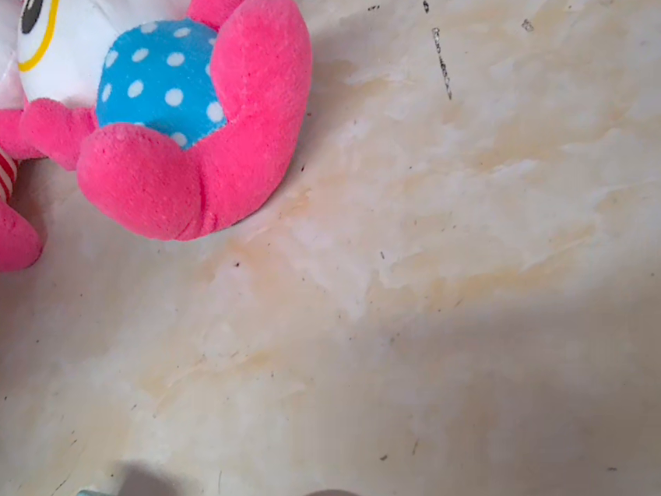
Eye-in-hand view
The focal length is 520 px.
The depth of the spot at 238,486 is 20.1cm.
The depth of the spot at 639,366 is 17.3cm.
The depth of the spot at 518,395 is 18.1cm.
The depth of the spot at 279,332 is 22.7cm.
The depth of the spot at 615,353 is 17.7cm.
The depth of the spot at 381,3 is 29.5cm.
